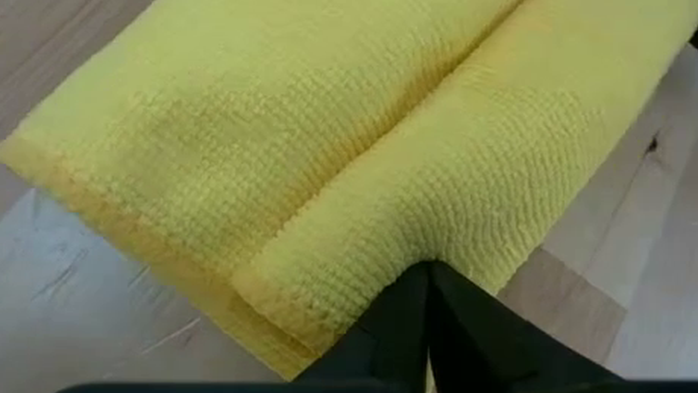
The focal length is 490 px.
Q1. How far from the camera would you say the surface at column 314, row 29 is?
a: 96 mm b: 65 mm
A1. a: 96 mm

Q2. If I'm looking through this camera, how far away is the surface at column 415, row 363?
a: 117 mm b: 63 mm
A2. b: 63 mm

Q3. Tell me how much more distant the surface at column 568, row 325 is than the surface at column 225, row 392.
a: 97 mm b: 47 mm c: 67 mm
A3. c: 67 mm

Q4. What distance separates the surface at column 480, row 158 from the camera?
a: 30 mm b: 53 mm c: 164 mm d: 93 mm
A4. d: 93 mm

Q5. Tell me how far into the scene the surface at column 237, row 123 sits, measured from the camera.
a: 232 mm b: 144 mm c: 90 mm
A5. c: 90 mm

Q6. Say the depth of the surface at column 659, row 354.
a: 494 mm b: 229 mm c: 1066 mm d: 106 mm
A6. d: 106 mm

